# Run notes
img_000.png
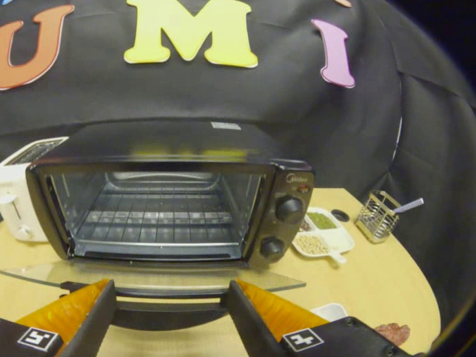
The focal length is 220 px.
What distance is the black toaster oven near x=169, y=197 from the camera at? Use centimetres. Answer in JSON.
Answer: {"estimate_cm": 41.5}
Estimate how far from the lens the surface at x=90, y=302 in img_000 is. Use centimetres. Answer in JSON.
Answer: {"estimate_cm": 8.5}
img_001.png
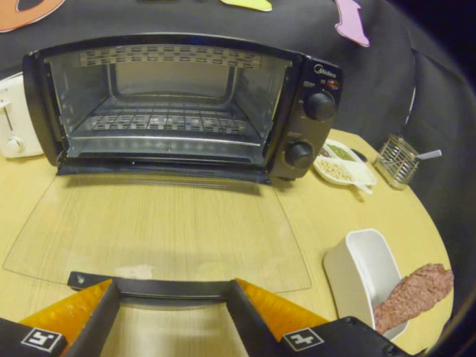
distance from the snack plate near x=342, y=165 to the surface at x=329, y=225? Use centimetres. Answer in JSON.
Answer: {"estimate_cm": 18.9}
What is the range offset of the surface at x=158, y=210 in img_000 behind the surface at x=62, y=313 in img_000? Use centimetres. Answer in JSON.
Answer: {"estimate_cm": 30.3}
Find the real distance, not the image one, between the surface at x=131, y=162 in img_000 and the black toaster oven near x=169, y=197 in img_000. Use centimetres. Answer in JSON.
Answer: {"estimate_cm": 22.7}
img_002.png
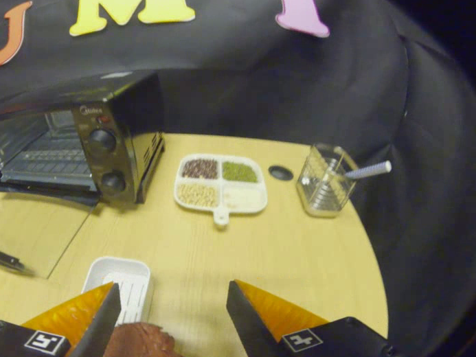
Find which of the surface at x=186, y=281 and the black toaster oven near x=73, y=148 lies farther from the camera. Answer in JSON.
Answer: {"estimate": "black toaster oven near x=73, y=148"}
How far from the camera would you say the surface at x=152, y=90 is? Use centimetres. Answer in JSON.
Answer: {"estimate_cm": 36.5}
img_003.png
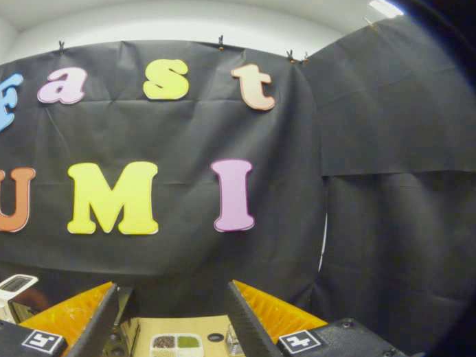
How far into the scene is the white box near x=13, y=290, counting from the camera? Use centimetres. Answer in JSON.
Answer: {"estimate_cm": 32.5}
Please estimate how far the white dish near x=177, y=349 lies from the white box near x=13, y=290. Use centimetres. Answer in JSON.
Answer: {"estimate_cm": 59.8}
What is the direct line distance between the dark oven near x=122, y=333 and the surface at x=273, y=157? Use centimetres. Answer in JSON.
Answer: {"estimate_cm": 86.7}
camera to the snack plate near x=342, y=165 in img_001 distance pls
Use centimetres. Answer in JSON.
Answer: {"estimate_cm": 41.2}
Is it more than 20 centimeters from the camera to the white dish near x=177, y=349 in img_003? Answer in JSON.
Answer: {"estimate": true}
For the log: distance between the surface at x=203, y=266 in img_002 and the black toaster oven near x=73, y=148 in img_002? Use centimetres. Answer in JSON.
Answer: {"estimate_cm": 38.8}
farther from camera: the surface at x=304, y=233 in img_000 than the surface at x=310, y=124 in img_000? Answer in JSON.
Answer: {"estimate": false}
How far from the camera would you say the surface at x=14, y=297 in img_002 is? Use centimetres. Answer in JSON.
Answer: {"estimate_cm": 12.9}
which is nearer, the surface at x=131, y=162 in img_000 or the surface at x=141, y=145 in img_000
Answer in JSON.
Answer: {"estimate": "surface at x=131, y=162 in img_000"}
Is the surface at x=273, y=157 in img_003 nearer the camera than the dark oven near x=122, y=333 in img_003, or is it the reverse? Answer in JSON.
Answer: {"estimate": "dark oven near x=122, y=333 in img_003"}
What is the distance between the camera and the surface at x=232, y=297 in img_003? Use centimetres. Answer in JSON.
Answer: {"estimate_cm": 12.4}
